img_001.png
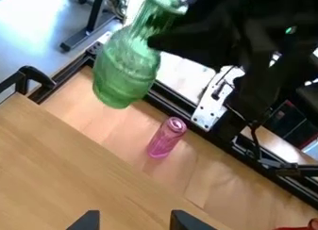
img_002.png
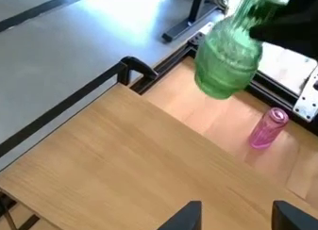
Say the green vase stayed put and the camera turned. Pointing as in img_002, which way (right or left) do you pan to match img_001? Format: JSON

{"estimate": "right"}

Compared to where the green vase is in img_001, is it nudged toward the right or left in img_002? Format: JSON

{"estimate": "right"}

